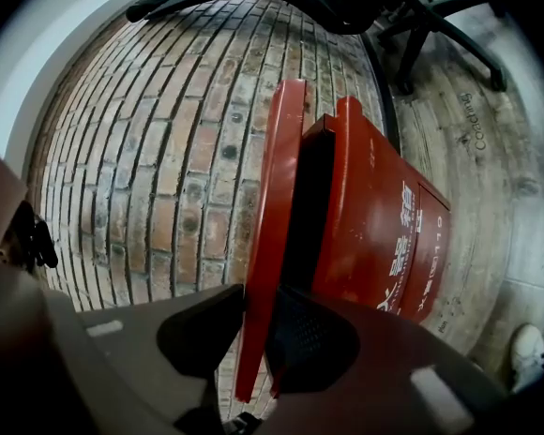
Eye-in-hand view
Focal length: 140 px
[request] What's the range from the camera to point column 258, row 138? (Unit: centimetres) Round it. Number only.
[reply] 30
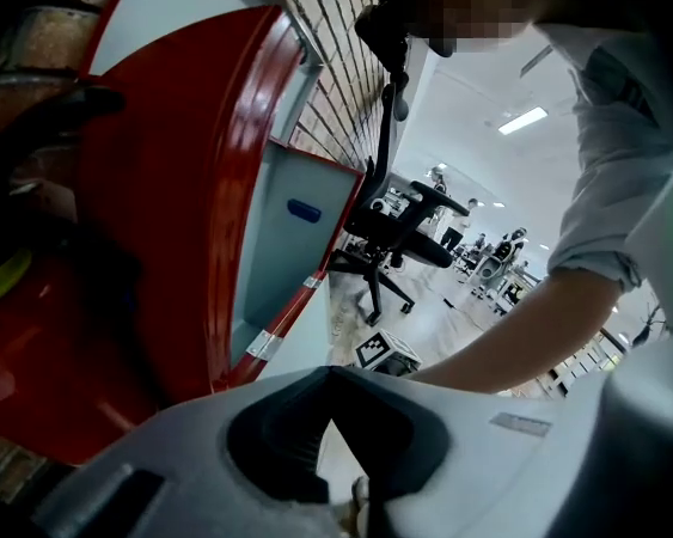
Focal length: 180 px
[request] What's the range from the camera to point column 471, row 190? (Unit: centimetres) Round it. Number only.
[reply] 380
